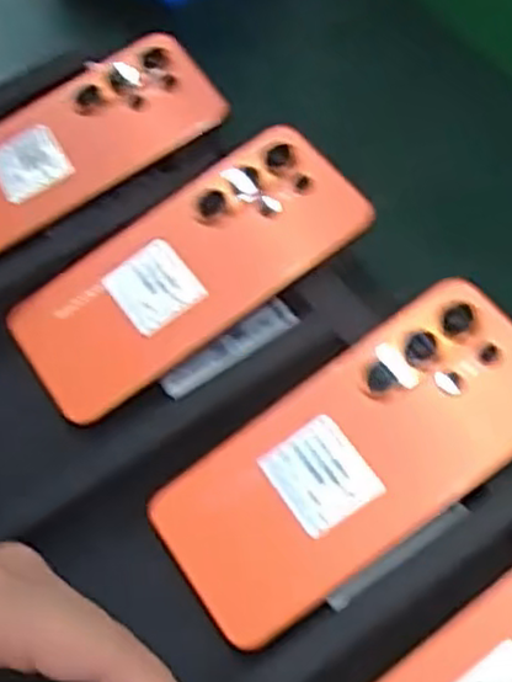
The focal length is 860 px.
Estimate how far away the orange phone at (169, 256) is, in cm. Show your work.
Edges: (39, 376), (335, 166)
True size across the view ≈ 17.2 cm
Size in the image = sqrt((335 - 39)^2 + (376 - 166)^2) = 363 px
Depth = focal length * true size / size in the image = 860 * 17.2 / 363 = 40.7 cm
